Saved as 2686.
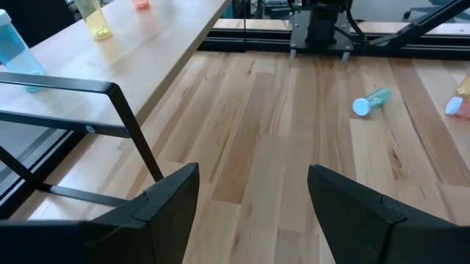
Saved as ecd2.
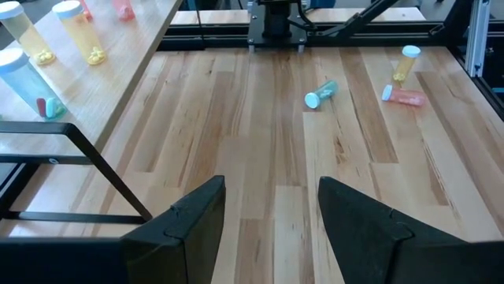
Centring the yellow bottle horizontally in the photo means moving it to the right.
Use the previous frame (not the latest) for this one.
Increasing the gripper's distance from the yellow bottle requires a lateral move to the right.
